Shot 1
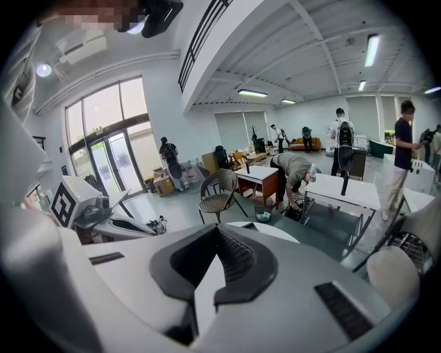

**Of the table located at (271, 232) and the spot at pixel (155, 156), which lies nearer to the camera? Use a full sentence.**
Of the table located at (271, 232) and the spot at pixel (155, 156), the camera is closer to the table located at (271, 232).

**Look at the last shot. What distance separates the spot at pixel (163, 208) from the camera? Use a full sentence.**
The camera's distance to the spot at pixel (163, 208) comes out to 2.22 meters.

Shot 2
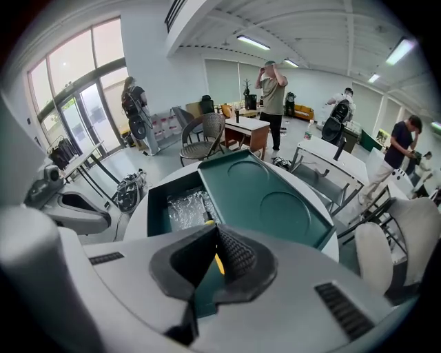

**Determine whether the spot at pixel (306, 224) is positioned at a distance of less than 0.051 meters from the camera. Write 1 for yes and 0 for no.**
0

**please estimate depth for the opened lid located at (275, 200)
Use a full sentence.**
The camera sees the opened lid located at (275, 200) at a depth of 0.16 meters.

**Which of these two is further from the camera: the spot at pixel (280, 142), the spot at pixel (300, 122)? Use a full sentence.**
Measured from the camera, the farther of the spot at pixel (280, 142) and the spot at pixel (300, 122) is the spot at pixel (300, 122).

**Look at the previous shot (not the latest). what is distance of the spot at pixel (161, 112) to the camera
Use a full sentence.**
Seen from the camera, the spot at pixel (161, 112) lies at a depth of 3.07 meters.

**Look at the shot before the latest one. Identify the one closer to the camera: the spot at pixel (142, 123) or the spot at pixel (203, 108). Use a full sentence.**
Out of the spot at pixel (142, 123) and the spot at pixel (203, 108), closest to the camera is the spot at pixel (142, 123).

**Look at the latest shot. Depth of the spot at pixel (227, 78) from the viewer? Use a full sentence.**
Measured from the camera, the spot at pixel (227, 78) is 3.33 meters away.

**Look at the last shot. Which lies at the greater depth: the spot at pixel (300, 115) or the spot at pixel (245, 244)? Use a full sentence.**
Between the spot at pixel (300, 115) and the spot at pixel (245, 244), the one lying at greater depth is the spot at pixel (300, 115).

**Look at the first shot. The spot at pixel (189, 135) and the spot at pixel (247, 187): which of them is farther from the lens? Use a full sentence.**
From the camera's viewpoint, the farther of the spot at pixel (189, 135) and the spot at pixel (247, 187) is the spot at pixel (189, 135).

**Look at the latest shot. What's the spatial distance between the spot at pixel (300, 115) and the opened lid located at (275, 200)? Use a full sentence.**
distance from the spot at pixel (300, 115) to the opened lid located at (275, 200) is roughly 6.47 meters

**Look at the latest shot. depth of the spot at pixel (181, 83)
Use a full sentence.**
The photo places the spot at pixel (181, 83) at a depth of 2.62 meters.

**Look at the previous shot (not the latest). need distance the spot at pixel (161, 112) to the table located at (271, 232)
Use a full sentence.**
A straight line from the spot at pixel (161, 112) to the table located at (271, 232) would be 4.23 meters long.

